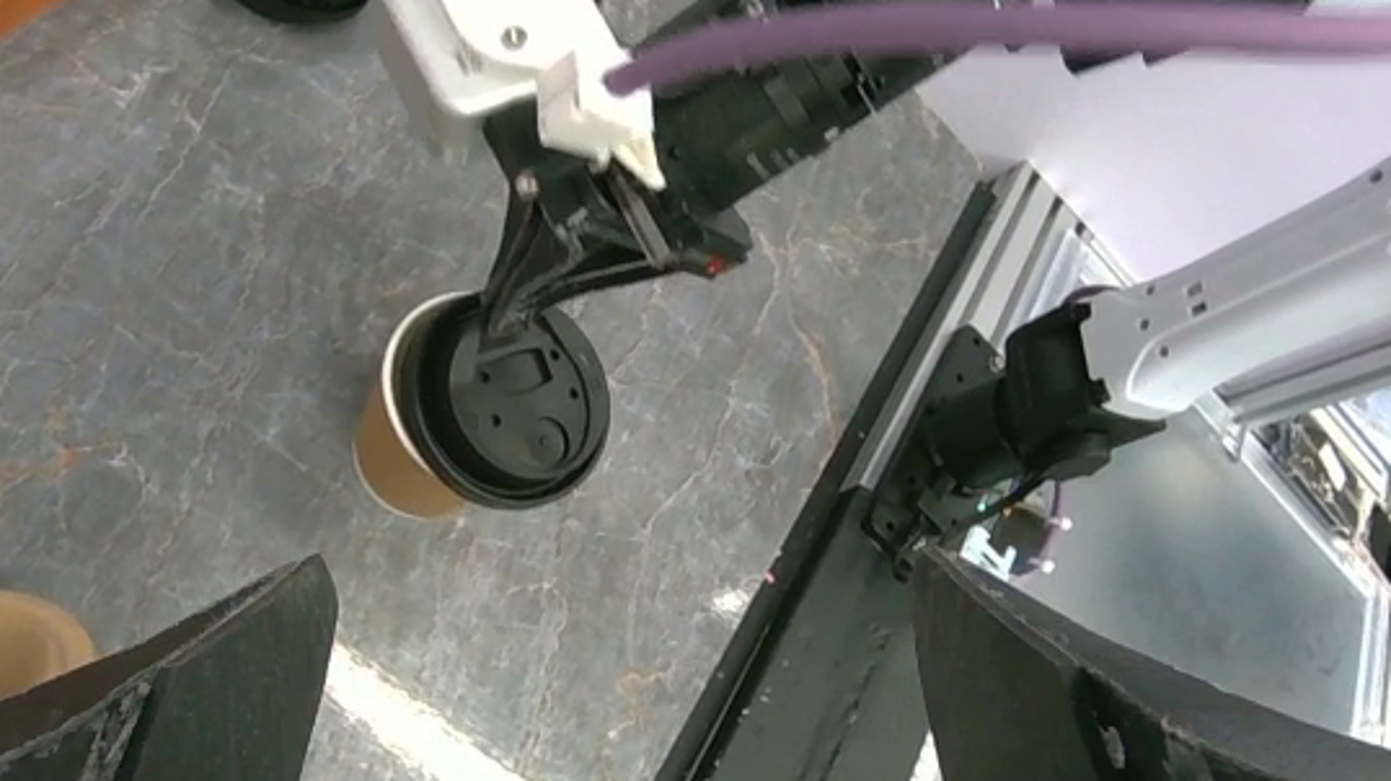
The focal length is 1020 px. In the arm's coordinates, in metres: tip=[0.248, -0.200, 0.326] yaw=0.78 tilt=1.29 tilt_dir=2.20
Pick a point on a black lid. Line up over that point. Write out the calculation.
Black lid: pixel (502, 415)
Spot straight below the gripper: (259, 752)
Error right in the image ~ 0.057 m
Error up in the image ~ 0.117 m
Image right, in the arm's axes = (cos(yaw), sin(yaw)) = (cos(0.78), sin(0.78)) = (0.711, 0.703)
Image up, in the arm's axes = (-sin(yaw), cos(yaw)) = (-0.703, 0.711)
Move = error right * image right + error up * image up = 0.057 * (0.711, 0.703) + 0.117 * (-0.703, 0.711) = (-0.042, 0.123) m
Target = tip + move = (0.248, -0.200) + (-0.042, 0.123) = (0.206, -0.077) m
Distance to move = sqrt((-0.042)**2 + 0.123**2) = 0.130 m
Already lined up (within 0.02 m)? 0.130 >= 0.02, so no
